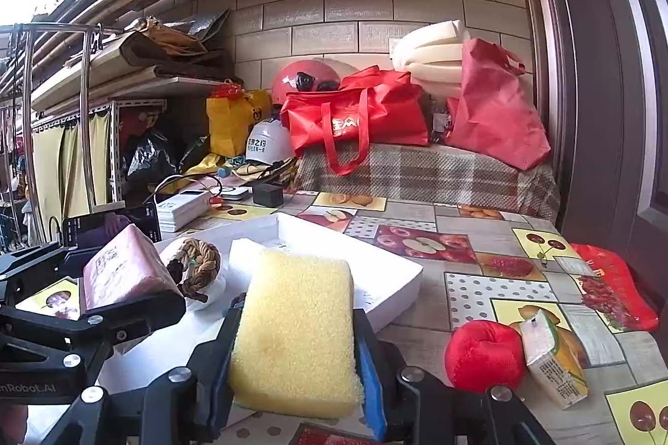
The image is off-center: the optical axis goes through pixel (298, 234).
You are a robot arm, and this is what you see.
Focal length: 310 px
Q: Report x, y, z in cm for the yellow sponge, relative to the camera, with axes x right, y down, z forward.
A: (-0.1, 3.7, 8.9)
